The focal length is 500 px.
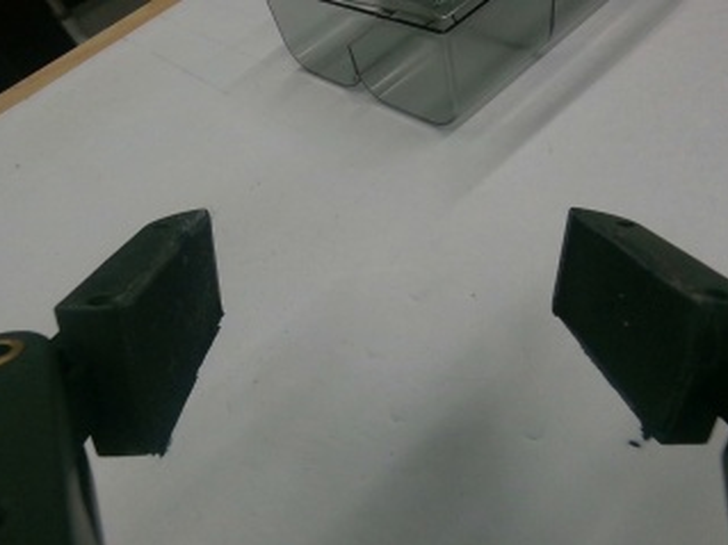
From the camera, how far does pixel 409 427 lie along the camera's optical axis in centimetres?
13.7

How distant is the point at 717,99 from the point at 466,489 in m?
0.17

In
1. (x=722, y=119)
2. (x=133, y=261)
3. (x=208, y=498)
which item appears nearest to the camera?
(x=133, y=261)

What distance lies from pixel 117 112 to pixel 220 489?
9.59 inches

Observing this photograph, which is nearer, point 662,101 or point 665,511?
point 665,511

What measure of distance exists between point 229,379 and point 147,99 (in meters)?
0.21

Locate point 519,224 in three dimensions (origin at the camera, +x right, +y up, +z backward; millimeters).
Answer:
(53, 16, -169)

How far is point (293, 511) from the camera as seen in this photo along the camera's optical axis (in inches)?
5.17

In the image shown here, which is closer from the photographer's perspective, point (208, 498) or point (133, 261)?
point (133, 261)

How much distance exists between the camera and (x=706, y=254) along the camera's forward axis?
14.5 centimetres

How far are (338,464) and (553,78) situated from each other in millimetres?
177

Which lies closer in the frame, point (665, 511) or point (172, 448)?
point (665, 511)

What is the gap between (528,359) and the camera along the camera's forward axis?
5.52 inches

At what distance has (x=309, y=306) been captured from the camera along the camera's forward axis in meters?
0.17

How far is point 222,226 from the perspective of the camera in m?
0.21

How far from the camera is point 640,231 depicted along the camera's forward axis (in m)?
0.09

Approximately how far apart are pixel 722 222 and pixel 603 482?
0.09 meters

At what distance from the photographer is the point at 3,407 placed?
61 millimetres

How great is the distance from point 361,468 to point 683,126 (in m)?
0.16

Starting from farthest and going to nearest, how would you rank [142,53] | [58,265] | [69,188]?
1. [142,53]
2. [69,188]
3. [58,265]

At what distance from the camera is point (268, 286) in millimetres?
181

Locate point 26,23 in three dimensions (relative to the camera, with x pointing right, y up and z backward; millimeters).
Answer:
(-897, 661, -1308)

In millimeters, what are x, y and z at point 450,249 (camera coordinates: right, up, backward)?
(30, 8, -170)
